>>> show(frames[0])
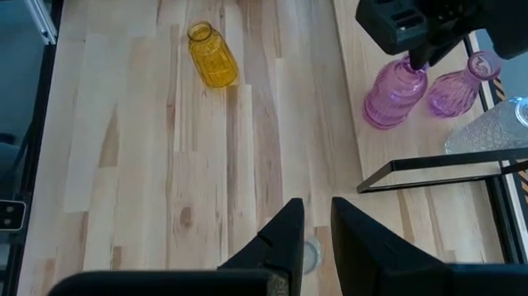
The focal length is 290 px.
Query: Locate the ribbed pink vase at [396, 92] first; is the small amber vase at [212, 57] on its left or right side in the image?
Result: left
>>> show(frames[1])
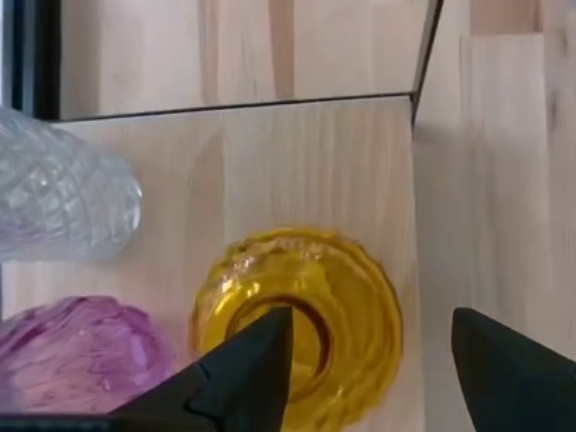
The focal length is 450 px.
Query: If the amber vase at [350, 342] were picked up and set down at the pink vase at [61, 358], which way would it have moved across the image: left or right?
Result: left
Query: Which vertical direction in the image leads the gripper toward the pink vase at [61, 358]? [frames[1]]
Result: down
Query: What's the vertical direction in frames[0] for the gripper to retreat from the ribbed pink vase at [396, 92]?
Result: down
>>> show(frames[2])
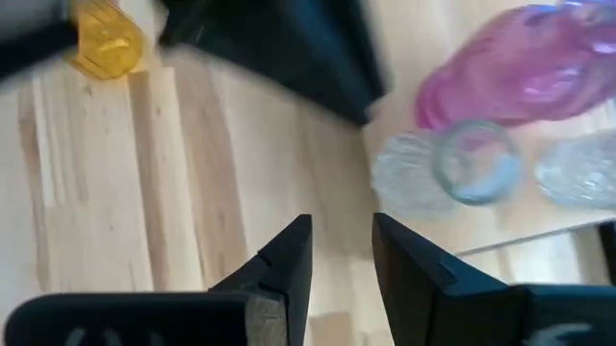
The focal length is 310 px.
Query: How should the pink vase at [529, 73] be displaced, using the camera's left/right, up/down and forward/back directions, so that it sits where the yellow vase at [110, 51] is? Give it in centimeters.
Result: 28.1cm left / 5.3cm up / 10.6cm forward
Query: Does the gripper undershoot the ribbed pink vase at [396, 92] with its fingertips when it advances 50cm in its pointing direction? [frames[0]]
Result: no
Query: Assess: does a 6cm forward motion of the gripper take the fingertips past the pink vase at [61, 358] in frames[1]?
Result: yes
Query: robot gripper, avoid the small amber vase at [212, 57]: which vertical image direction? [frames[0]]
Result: down
